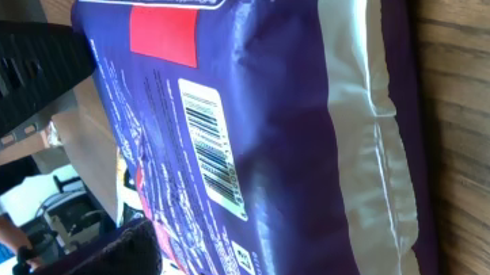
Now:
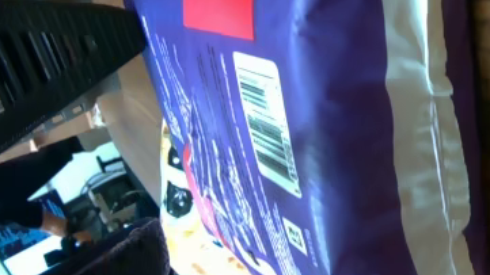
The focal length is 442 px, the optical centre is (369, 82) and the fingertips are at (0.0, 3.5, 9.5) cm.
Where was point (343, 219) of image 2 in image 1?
[289, 241]
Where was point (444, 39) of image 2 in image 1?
[386, 63]
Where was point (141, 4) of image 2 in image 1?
[90, 27]
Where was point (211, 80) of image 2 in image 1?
[158, 105]
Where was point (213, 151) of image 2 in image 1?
[163, 174]
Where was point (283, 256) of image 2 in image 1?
out of view
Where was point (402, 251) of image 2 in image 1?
[350, 269]
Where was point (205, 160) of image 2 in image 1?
[156, 184]
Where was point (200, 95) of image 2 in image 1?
[148, 119]
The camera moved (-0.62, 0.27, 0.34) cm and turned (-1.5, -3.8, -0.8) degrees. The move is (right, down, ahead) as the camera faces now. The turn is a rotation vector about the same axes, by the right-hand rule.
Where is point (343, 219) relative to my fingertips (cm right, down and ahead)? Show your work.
Match in image 1: (289, 241)
Lens distortion: small
Corrected for the turn = (289, 241) rotated by (1.5, 3.8, 0.8) degrees = (317, 226)
Disparity in x = 317 - 343 = -26 px
Pixels from centre = 317 - 369 = -52 px
Depth = (focal length * move right - pixels from centre * move ahead) / disparity = (442 * (-0.62) - (-52) * 0.34) / (-26) = (-274.04 - (-17.68)) / (-26) = -256.36 / (-26) = 9.9 cm
Right of the camera = (x - centre x) * depth / focal length = (343 - 369) * 9.9 / 442 = -0.6 cm
Down from the camera = (y - centre y) * depth / focal length = (219 - 82) * 9.9 / 442 = 3.1 cm
Offset = (right, down, depth) - fingertips = (-0.6, 3.1, 9.9) - (0.0, 3.5, 9.5) = (-0.6, -0.4, 0.4) cm
If I closed now, would that point be between the fingertips? maybe
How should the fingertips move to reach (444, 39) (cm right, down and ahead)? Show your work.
Match in image 1: (386, 63)
Lens distortion: small
Corrected for the turn = (386, 63) rotated by (1.5, 3.8, 0.8) degrees = (416, 52)
Disparity in x = 416 - 444 = -28 px
Pixels from centre = 416 - 369 = 47 px
Depth = (focal length * move right - pixels from centre * move ahead) / disparity = (442 * (-0.62) - 47 * 0.34) / (-28) = (-274.04 - 15.98) / (-28) = -290.02 / (-28) = 10.4 cm
Right of the camera = (x - centre x) * depth / focal length = (444 - 369) * 10.4 / 442 = 1.8 cm
Down from the camera = (y - centre y) * depth / focal length = (39 - 82) * 10.4 / 442 = -1.0 cm
Offset = (right, down, depth) - fingertips = (1.8, -1.0, 10.4) - (0.0, 3.5, 9.5) = (1.8, -4.5, 0.9) cm
If I closed now, would that point be between the fingertips? no
